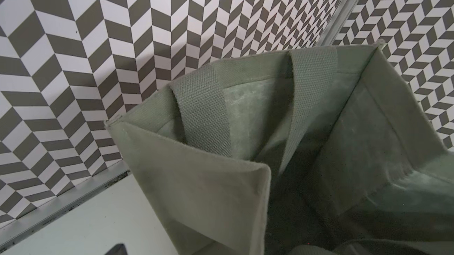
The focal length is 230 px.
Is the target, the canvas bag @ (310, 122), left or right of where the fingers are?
Right.

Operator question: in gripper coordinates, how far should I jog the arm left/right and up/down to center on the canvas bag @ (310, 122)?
Right by 0.098 meters and down by 0.038 meters.

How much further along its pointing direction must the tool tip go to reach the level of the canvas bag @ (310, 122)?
0.171 meters.

